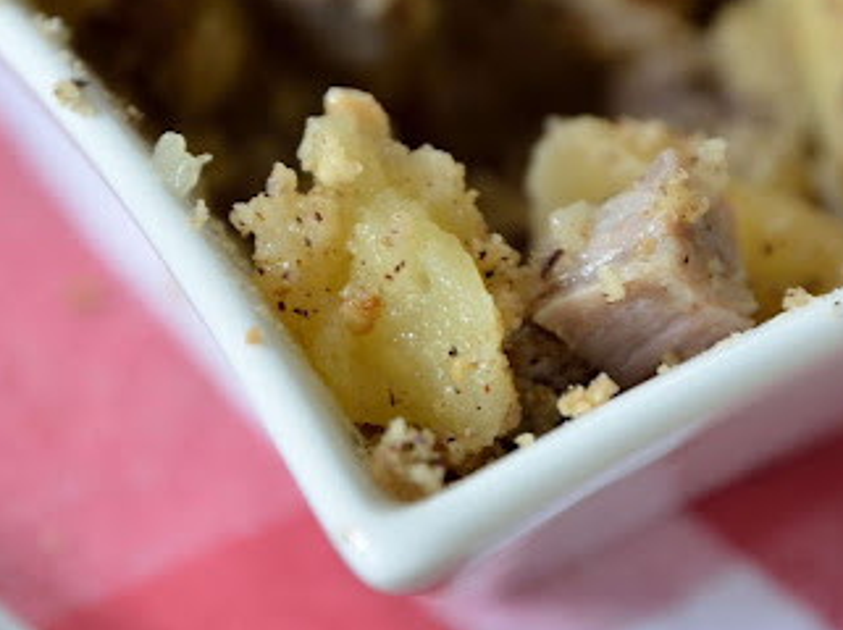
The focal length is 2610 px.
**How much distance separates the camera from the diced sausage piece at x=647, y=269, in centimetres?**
22 cm

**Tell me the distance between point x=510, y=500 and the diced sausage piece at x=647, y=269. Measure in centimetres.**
3 cm

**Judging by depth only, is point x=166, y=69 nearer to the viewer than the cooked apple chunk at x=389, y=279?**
nope

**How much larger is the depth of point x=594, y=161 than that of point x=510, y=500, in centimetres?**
4 cm

